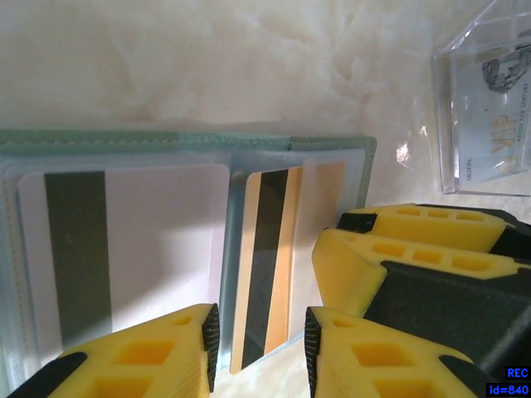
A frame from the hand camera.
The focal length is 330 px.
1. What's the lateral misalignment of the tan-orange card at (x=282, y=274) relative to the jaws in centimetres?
right 0.8 centimeters
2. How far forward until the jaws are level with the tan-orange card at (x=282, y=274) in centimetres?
3.9 centimeters
